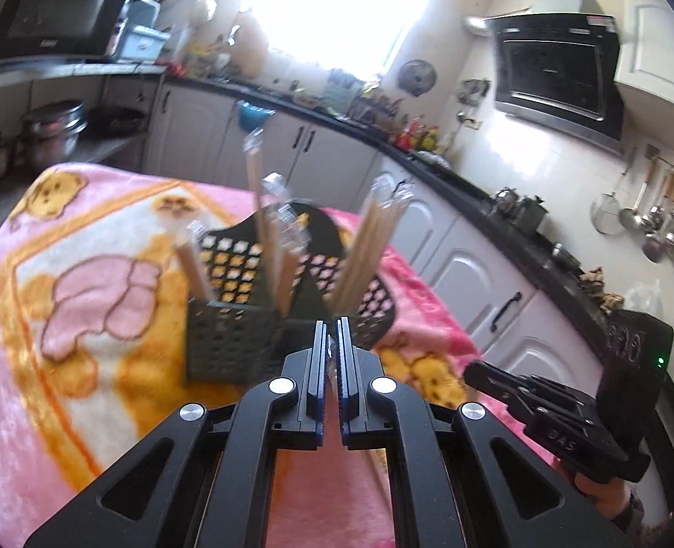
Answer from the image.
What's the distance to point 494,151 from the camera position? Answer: It's about 54.3 in away.
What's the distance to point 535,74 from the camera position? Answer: It's about 35.0 in away.
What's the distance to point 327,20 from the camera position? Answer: It's about 56.8 in away.
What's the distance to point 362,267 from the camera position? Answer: It's about 11.1 in away.
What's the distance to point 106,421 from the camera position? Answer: It's about 5.9 in away.
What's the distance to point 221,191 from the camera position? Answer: It's about 21.7 in away.
